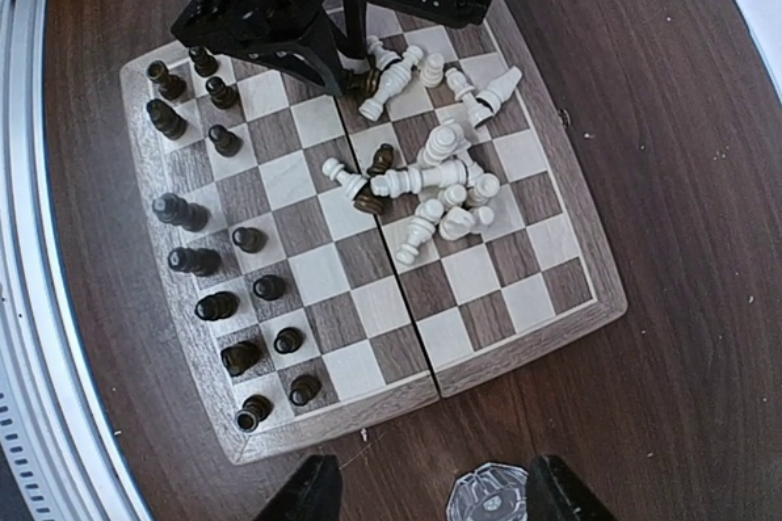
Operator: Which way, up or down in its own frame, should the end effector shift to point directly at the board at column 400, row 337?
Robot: down
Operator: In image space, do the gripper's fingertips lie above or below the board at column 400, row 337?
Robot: below
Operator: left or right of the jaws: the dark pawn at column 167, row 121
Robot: left
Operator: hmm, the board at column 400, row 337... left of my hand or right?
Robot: left
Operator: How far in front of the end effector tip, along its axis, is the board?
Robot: 6.1 inches
